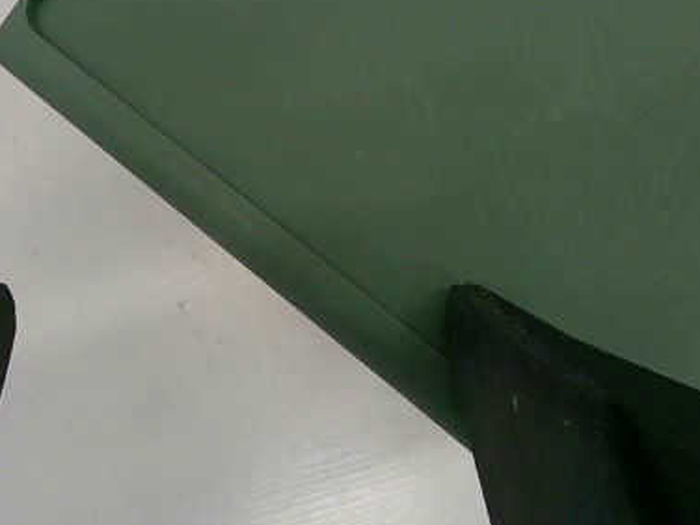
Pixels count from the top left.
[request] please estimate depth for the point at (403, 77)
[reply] Roughly 155mm
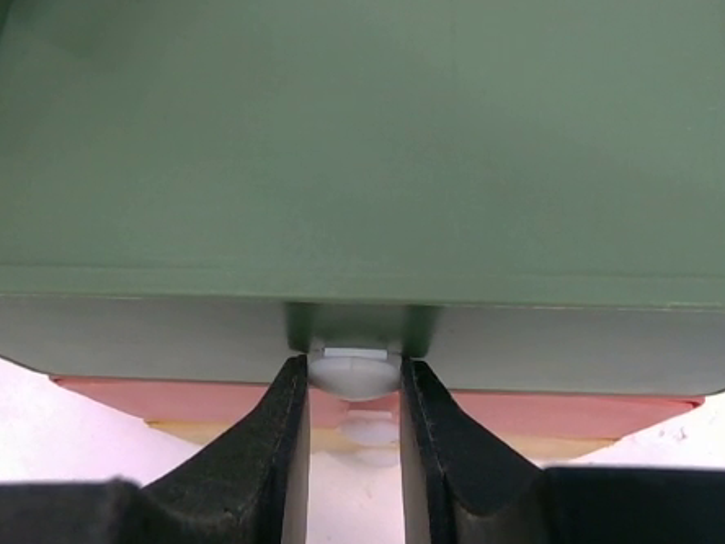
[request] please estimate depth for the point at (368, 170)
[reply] Roughly 122mm
